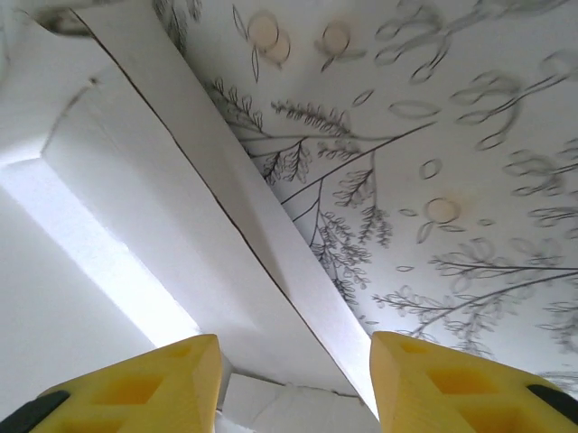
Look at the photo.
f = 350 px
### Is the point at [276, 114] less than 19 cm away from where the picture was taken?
Yes.

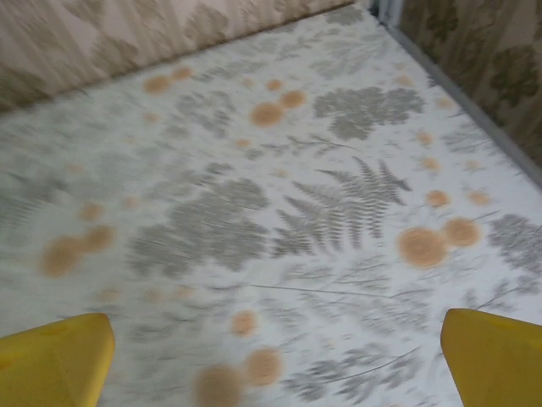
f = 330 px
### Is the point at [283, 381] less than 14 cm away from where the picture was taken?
No.

